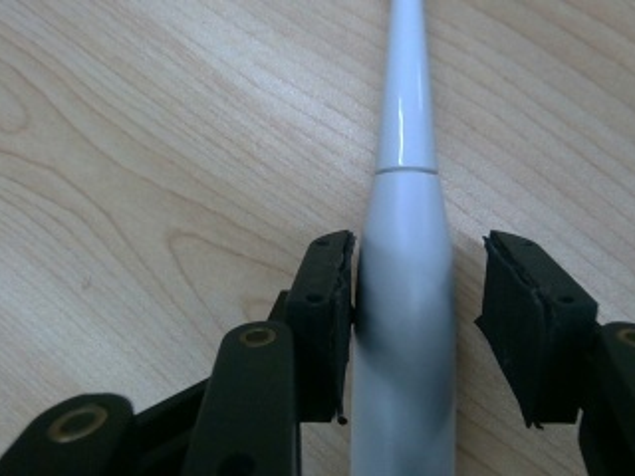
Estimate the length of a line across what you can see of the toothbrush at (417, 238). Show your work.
Real size: about 1.8 cm
Edges: (363, 237), (448, 239)
Size in the image = sqrt((448 - 363)^2 + (239 - 237)^2) = 85 px
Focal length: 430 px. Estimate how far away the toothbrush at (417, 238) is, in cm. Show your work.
Depth = focal length * real size / size in the image = 430 * 1.8 / 85 = 9.1 cm
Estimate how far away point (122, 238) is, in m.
0.120
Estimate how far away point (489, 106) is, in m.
0.120
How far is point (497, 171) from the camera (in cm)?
11.9
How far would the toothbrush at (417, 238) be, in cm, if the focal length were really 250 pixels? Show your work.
Depth = focal length * real size / size in the image = 250 * 1.8 / 85 = 5.3 cm
